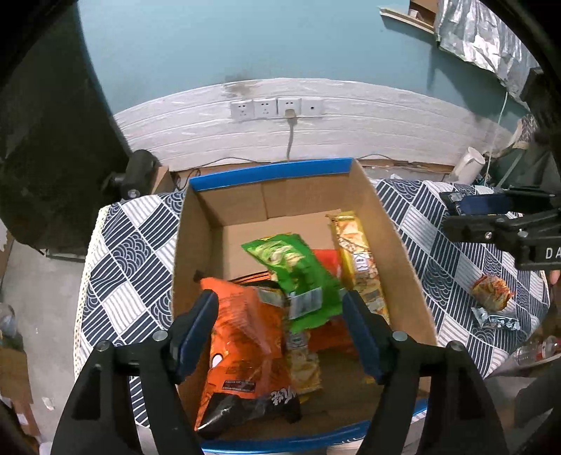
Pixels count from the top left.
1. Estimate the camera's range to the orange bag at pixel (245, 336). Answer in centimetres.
15.9
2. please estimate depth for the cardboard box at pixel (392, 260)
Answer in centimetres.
21.1
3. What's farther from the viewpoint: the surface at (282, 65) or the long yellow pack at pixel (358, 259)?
surface at (282, 65)
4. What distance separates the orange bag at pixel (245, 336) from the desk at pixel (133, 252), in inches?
11.7
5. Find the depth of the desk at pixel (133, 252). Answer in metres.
0.329
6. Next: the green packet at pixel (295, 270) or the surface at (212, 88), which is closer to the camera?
green packet at pixel (295, 270)
